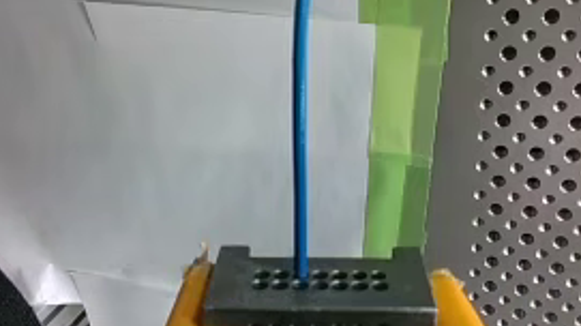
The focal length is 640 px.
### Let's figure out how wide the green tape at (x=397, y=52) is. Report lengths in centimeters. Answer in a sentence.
For the green tape at (x=397, y=52), the width is 2.4 centimeters.

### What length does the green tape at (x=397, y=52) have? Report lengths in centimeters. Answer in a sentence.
Taking its longest dimension, the green tape at (x=397, y=52) measures about 7.9 centimeters.

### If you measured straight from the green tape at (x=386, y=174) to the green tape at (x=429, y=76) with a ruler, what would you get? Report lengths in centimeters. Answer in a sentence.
The green tape at (x=386, y=174) and the green tape at (x=429, y=76) are 7.2 centimeters apart.

